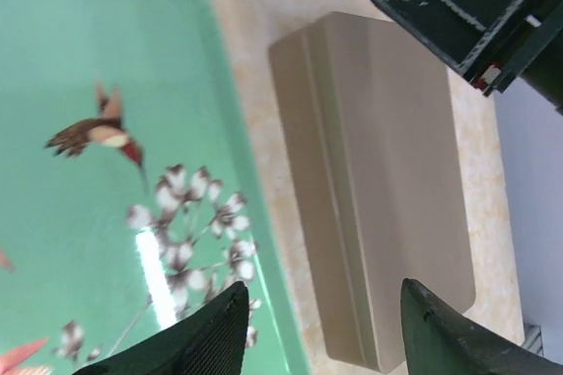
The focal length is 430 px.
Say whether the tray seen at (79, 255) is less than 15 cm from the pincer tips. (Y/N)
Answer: N
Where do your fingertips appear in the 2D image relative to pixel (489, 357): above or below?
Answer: above
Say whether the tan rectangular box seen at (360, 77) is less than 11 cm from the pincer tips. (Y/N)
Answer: N
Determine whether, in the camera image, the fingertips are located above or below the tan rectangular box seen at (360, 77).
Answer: below
